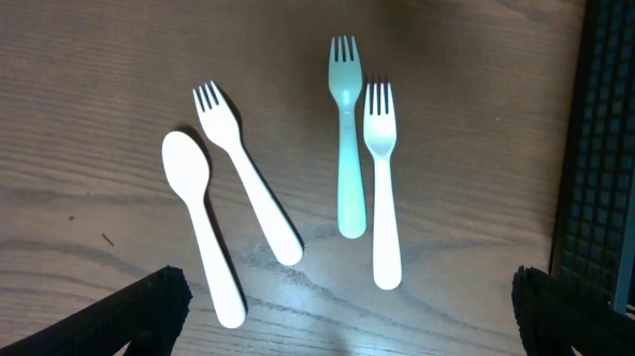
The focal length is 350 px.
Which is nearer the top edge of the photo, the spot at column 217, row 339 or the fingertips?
The fingertips are closer to the top edge than the spot at column 217, row 339.
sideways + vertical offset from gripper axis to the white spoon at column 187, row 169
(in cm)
You'd move 12.4 centimetres left and 5.2 centimetres down.
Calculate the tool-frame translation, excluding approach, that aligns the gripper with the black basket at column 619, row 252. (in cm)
You'd move 16.3 centimetres right and 6.6 centimetres down.
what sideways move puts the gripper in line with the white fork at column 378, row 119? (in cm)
2.5 centimetres right, roughly.
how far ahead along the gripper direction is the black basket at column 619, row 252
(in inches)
3.6 inches forward.
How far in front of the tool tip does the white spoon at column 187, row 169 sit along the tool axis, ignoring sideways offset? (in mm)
That'd be 171 millimetres.
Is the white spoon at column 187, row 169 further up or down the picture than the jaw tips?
In the picture, the white spoon at column 187, row 169 appears further up.
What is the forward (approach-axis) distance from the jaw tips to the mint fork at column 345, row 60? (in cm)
Close to 20.9 centimetres.
